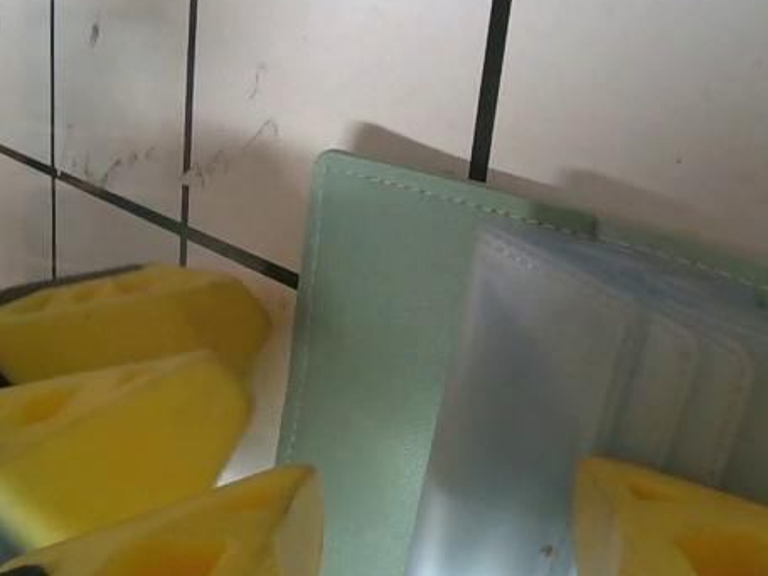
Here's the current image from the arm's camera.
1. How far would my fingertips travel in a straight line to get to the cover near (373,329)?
4.2 cm
